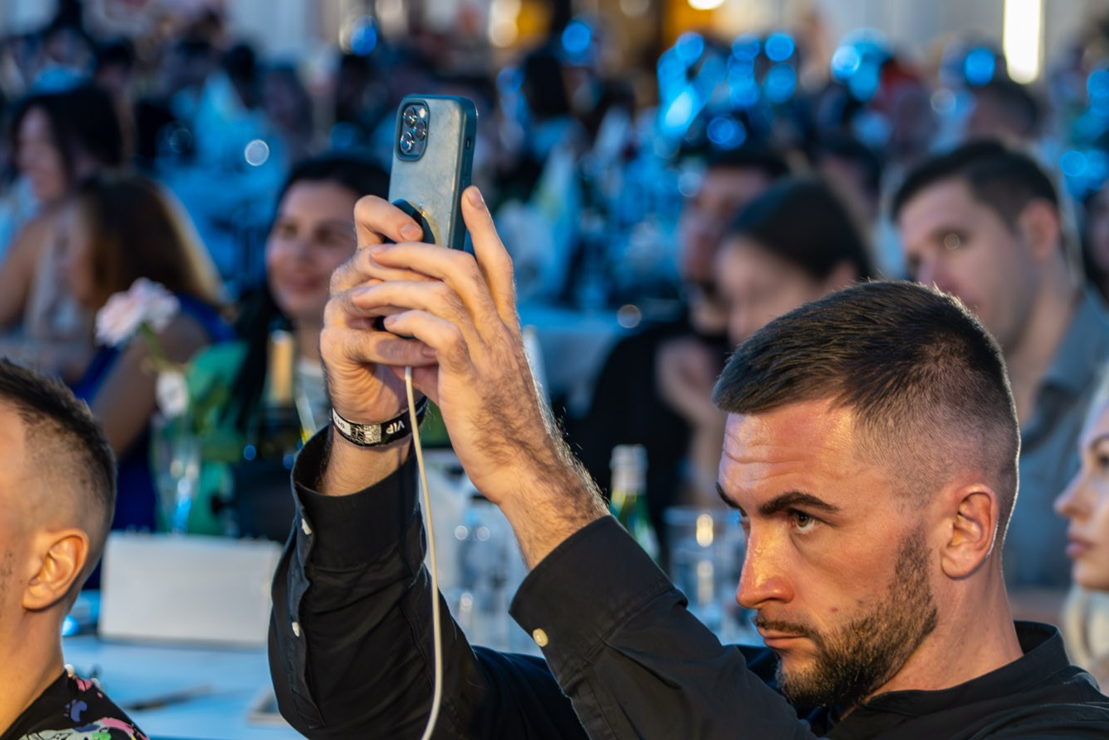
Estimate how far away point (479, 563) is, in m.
4.92
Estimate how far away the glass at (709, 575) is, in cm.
533.3
